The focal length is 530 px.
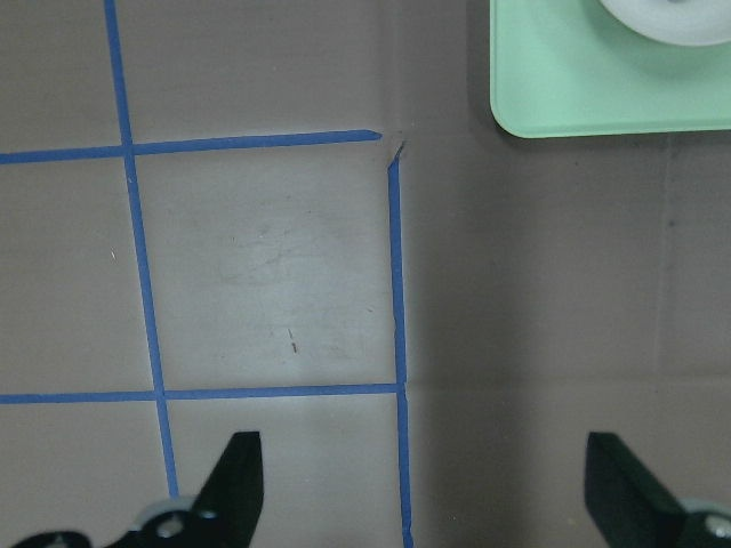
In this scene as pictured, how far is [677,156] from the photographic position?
46.1cm

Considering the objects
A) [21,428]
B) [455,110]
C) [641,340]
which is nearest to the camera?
[455,110]

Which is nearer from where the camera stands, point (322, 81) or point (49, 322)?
point (322, 81)

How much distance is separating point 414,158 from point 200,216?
204 mm

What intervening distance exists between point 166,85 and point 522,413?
1.476 ft

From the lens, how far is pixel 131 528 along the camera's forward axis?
556 mm

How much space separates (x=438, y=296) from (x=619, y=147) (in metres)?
0.21

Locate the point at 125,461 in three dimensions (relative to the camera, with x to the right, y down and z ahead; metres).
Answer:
(-0.252, 0.194, 0.541)

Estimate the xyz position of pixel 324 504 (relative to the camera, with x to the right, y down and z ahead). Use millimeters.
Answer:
(-47, 236, 540)

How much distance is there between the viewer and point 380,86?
461 millimetres

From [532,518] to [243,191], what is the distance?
1.411 feet

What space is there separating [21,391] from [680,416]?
0.65m

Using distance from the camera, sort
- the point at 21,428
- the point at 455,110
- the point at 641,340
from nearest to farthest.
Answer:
the point at 455,110 < the point at 641,340 < the point at 21,428

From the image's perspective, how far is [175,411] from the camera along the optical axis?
52.8 cm

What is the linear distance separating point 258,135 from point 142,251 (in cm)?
15.7

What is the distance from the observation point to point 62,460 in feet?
1.78

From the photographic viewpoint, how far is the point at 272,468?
0.54m

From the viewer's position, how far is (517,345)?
499 millimetres

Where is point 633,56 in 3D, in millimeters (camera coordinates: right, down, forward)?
(222, -183, 445)

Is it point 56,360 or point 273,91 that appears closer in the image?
point 273,91

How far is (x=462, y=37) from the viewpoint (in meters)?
0.45

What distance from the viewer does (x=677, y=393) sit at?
501 mm

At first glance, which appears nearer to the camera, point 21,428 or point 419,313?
point 419,313
